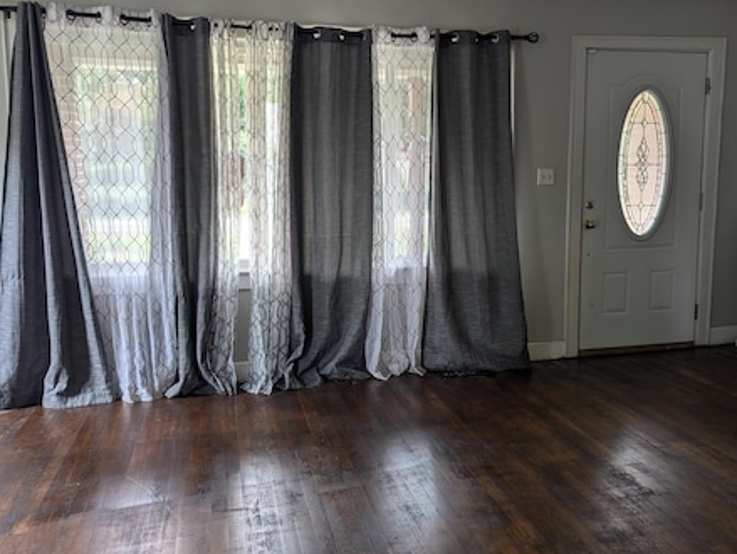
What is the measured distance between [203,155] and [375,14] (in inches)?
52.7

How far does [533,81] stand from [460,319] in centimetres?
161

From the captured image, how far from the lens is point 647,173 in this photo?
478 centimetres

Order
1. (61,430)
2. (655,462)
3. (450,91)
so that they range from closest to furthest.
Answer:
(655,462)
(61,430)
(450,91)

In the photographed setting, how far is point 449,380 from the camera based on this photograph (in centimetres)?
439

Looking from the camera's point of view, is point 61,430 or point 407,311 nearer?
point 61,430

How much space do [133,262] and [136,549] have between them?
191 cm

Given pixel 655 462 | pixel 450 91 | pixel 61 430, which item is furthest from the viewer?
pixel 450 91

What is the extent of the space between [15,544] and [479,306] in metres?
2.82

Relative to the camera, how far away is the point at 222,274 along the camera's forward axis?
4.20m

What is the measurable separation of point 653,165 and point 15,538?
4223mm

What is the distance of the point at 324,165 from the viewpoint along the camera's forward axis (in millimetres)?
4249

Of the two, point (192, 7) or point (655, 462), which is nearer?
point (655, 462)

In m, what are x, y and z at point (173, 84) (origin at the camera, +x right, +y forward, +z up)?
(-1.06, 4.00, 1.06)

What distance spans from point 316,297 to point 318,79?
1.29 meters

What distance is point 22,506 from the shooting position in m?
2.91

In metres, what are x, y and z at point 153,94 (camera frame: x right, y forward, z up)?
(-1.17, 4.00, 1.00)

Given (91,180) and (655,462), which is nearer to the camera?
(655,462)

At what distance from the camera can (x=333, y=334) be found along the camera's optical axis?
4.43 meters

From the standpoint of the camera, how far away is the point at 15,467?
3.27 m

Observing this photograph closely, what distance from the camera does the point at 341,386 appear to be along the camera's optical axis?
14.1 ft

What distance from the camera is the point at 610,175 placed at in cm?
473

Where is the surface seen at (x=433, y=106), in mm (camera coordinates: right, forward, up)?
(403, 4324, 1041)
